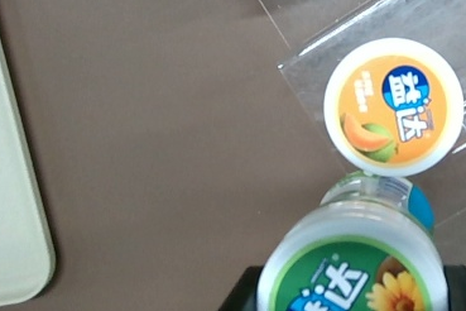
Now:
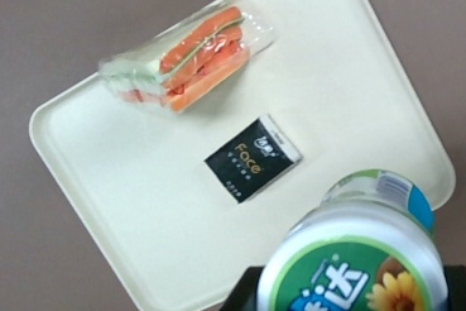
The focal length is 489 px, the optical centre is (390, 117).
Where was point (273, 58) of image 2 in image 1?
out of view
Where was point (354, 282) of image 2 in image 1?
moved
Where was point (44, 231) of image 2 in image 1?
out of view
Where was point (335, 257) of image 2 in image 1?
moved
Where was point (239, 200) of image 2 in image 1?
out of view
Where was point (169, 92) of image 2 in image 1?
out of view
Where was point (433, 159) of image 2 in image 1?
[36, 241]
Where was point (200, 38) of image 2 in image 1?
out of view
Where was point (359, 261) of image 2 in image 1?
moved
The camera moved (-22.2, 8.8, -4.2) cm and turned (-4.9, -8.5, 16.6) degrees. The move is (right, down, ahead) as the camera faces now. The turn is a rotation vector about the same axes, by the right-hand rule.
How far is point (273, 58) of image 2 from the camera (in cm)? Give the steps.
In image 1: out of view, so can't triangulate
Estimated depth ≈ 45.8 cm
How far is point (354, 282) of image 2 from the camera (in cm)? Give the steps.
In image 1: it moved, so can't triangulate
Estimated depth ≈ 13.6 cm
